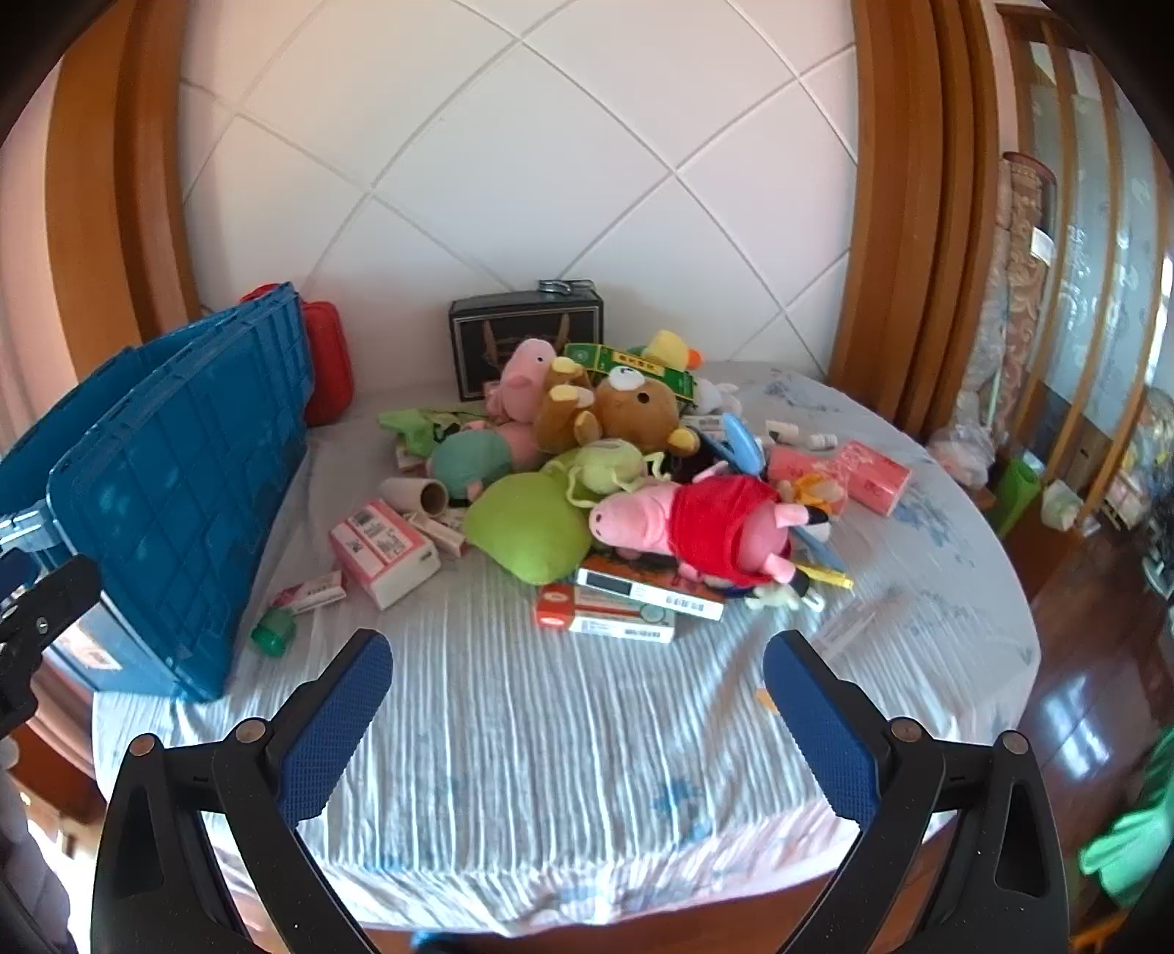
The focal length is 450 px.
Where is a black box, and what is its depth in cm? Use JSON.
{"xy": [486, 326], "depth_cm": 74.4}
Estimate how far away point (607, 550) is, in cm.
48.3
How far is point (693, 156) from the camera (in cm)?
69.9
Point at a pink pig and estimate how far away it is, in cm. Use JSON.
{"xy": [727, 525], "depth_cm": 36.4}
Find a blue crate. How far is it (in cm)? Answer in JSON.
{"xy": [221, 448], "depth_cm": 36.0}
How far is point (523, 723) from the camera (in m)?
0.355
